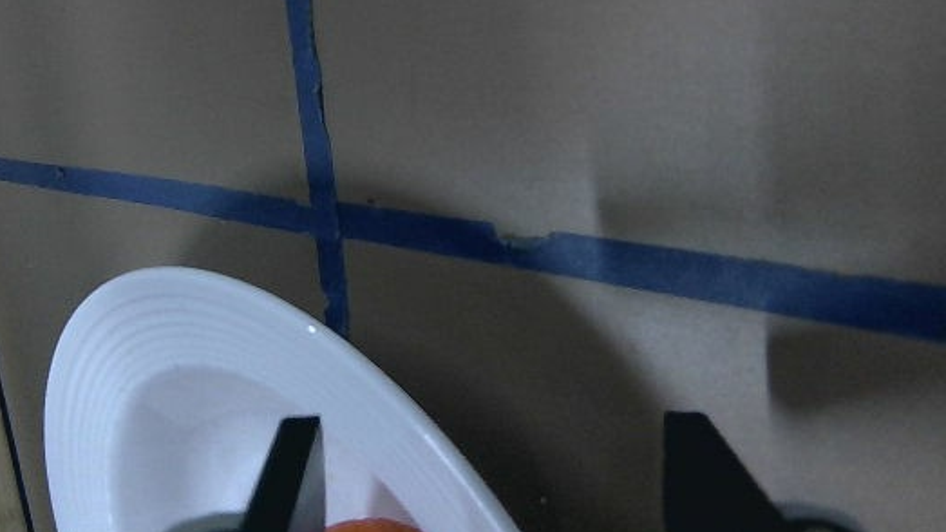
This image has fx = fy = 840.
From the tips of the fingers, how far is it to the white round plate at <181, 364>?
Approx. 10.7 cm
